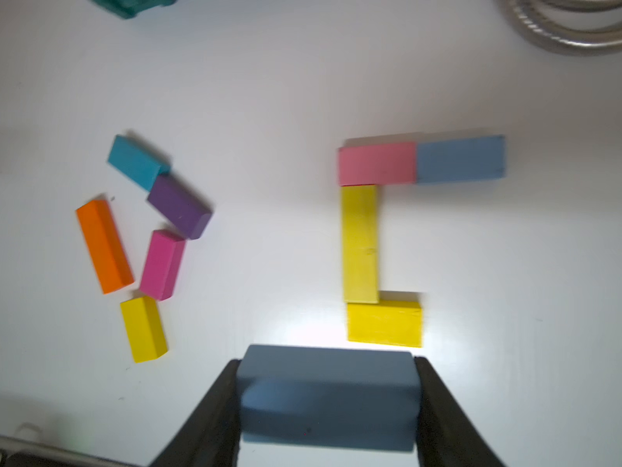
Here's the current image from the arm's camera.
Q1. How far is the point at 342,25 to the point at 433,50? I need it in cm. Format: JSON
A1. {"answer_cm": 7.8}

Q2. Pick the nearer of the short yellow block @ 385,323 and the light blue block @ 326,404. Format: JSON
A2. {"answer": "light blue block"}

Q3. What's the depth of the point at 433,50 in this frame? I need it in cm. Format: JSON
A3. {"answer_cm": 20.2}

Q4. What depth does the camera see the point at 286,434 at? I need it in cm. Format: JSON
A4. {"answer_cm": 8.6}

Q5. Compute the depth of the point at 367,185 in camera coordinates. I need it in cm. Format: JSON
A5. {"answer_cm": 21.0}

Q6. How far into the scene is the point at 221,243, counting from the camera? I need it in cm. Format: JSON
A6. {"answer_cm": 25.7}

